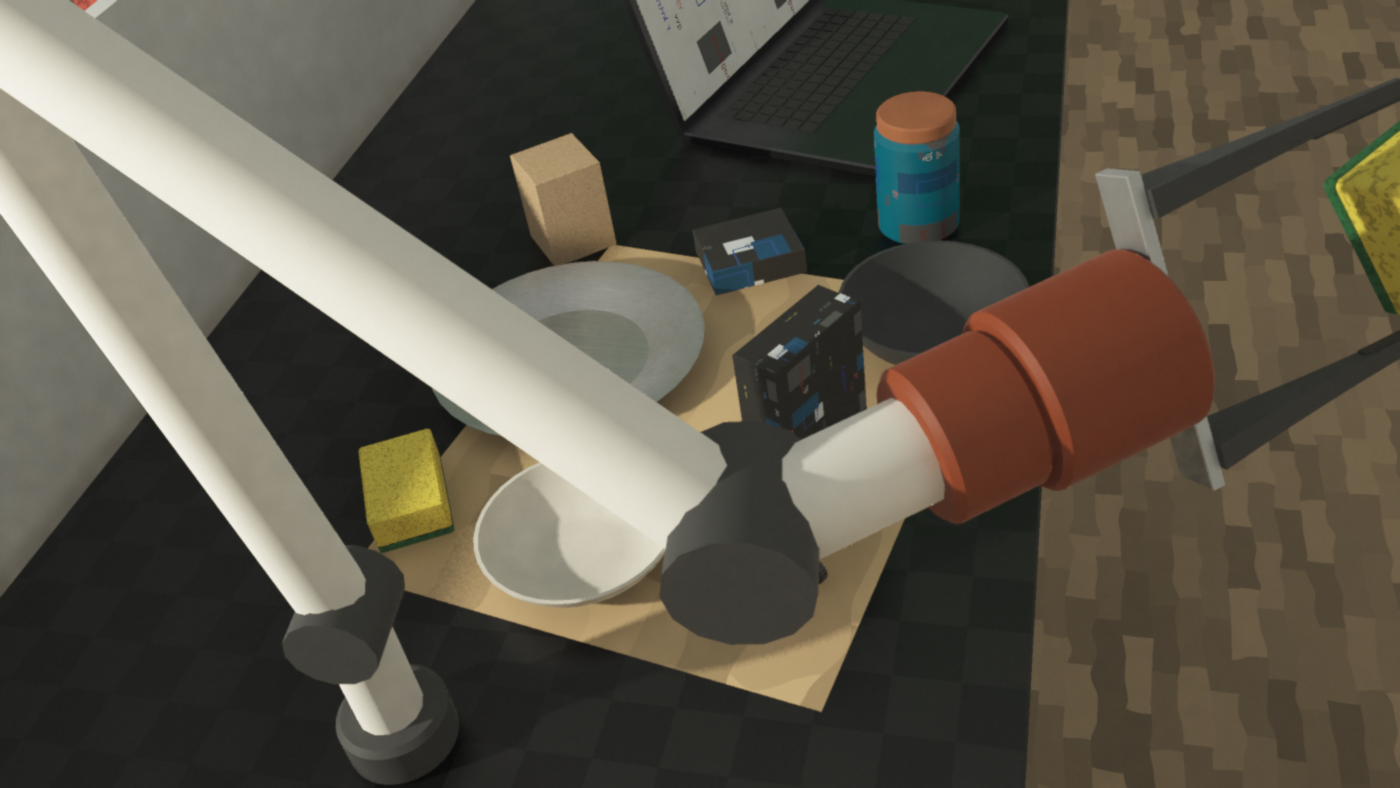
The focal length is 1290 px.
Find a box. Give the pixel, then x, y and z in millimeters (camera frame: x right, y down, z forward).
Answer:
(749,251), at (44, -126, 1144)

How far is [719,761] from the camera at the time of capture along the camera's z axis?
78.8 cm

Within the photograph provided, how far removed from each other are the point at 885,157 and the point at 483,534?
47.7 centimetres

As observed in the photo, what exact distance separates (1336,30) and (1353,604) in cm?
168.7

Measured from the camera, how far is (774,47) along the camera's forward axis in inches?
57.66

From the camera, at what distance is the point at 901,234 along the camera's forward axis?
115.3 cm

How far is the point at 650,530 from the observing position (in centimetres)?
45.3

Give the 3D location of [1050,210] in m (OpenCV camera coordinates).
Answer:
(0.319, -0.167, 1.177)

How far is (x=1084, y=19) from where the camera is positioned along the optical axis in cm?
309.6

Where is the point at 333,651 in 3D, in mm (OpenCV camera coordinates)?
(-205, 144, 725)

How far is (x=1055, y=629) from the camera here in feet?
5.833

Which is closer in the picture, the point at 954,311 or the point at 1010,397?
the point at 1010,397

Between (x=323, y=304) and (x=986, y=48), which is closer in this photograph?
(x=323, y=304)

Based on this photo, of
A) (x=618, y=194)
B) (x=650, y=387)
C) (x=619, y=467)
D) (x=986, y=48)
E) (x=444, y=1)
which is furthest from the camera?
(x=444, y=1)

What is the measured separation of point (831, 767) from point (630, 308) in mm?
489

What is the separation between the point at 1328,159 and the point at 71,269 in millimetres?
2507

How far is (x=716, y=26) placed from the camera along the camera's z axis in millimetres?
1384

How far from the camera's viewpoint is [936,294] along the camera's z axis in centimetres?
108.7
